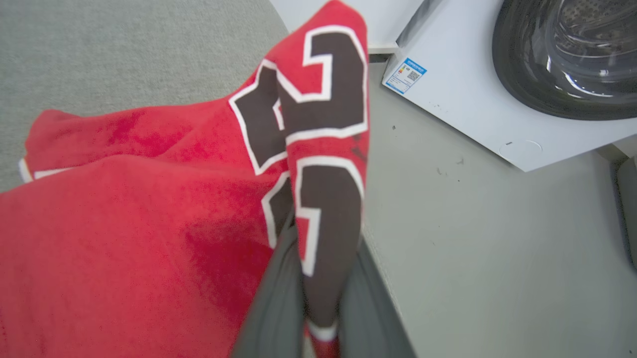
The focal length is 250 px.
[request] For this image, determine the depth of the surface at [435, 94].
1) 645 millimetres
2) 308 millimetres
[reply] 1)
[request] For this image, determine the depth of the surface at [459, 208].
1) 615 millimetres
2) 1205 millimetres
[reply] 1)
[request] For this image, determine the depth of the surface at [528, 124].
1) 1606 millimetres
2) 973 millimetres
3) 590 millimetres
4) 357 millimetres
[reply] 3)
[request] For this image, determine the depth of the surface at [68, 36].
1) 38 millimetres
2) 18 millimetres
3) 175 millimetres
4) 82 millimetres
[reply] 3)
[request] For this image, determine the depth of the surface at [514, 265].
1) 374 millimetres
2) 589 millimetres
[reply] 2)
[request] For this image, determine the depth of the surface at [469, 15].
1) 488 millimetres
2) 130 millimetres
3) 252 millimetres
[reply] 1)
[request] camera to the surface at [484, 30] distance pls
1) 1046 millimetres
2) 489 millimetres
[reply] 2)
